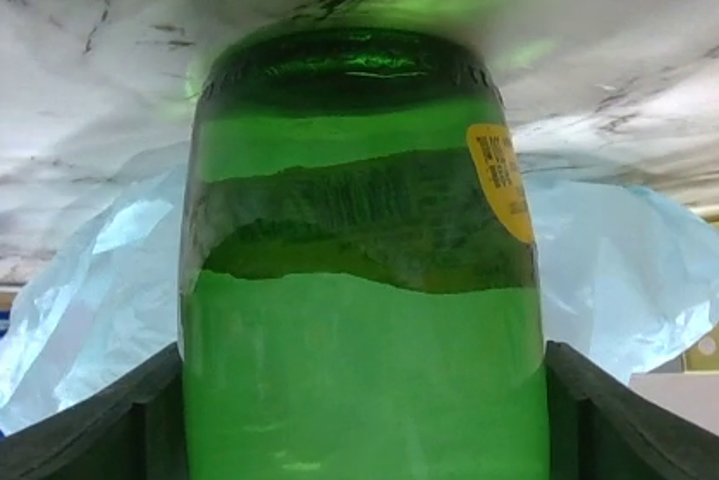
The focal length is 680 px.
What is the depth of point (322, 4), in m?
0.104
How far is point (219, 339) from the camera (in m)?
0.105
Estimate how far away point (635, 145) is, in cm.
21.0
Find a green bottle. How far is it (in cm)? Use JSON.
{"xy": [363, 346], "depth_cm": 10.2}
